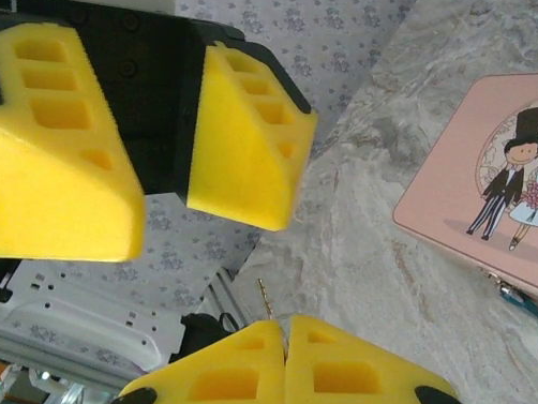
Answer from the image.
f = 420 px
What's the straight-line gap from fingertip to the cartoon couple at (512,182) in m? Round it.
Distance from the fingertips to the cartoon couple at (512,182): 0.30 metres.
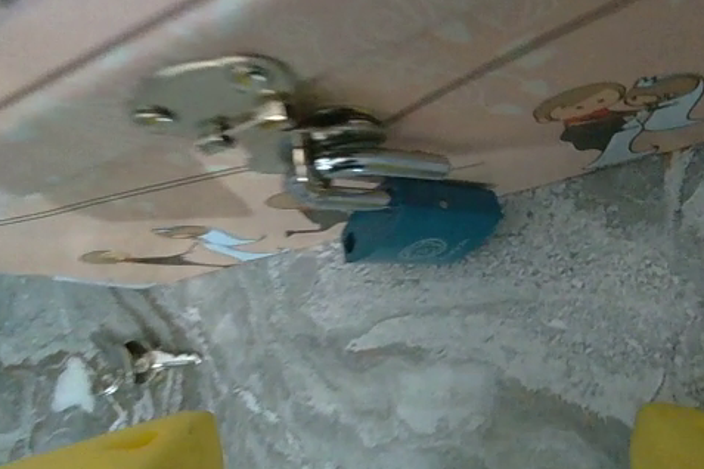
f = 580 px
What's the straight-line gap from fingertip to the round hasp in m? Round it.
Distance from the fingertips to the round hasp: 0.06 metres.
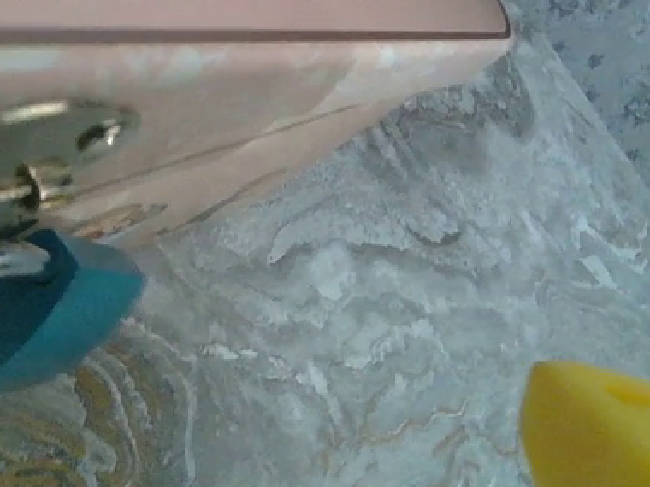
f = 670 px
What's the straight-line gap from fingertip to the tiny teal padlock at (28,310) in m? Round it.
Distance from the fingertips to the tiny teal padlock at (28,310): 0.03 metres.
